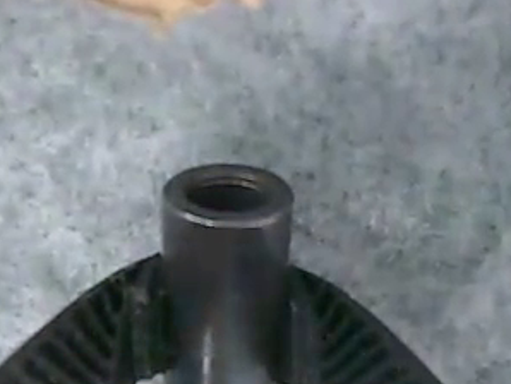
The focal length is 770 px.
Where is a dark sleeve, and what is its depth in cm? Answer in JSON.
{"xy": [223, 247], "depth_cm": 10.4}
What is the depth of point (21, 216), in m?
0.124
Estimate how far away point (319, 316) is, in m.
0.112
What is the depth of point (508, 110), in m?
0.124
